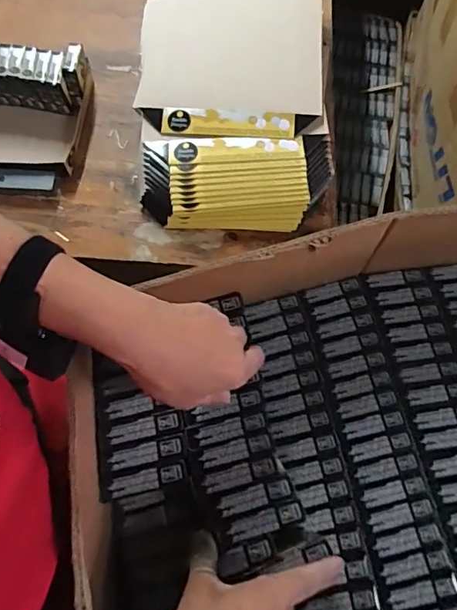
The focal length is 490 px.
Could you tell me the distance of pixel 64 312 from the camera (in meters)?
0.33

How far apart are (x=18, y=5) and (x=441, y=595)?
974 mm

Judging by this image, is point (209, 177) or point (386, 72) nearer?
point (209, 177)

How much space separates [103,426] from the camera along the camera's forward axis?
459 mm

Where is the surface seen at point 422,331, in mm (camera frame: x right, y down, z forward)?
(209, 24, 549)

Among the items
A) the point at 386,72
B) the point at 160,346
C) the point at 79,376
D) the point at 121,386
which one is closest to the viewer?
the point at 160,346

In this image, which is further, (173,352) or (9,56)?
(9,56)

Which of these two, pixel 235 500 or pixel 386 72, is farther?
pixel 386 72

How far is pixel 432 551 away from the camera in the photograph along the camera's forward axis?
0.50 m

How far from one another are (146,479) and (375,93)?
37.84 inches

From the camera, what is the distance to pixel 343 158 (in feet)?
3.38

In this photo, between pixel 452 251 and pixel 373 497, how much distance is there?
0.855 ft

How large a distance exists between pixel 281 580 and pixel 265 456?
90mm

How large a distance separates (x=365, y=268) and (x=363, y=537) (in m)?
0.26

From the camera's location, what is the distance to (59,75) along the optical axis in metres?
0.62

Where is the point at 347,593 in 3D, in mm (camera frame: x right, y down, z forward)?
(104, 247, 489)

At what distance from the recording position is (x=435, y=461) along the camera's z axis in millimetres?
522

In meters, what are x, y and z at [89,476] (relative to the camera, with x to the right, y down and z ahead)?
(-0.116, 0.137, 0.436)

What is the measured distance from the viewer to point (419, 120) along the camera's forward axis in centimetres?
97.5

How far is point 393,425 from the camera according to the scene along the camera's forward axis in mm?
528

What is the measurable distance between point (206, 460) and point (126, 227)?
1.083 ft

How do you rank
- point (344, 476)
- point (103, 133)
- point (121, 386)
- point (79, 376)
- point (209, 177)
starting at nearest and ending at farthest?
point (79, 376) → point (121, 386) → point (344, 476) → point (209, 177) → point (103, 133)

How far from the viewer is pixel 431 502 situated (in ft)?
1.68
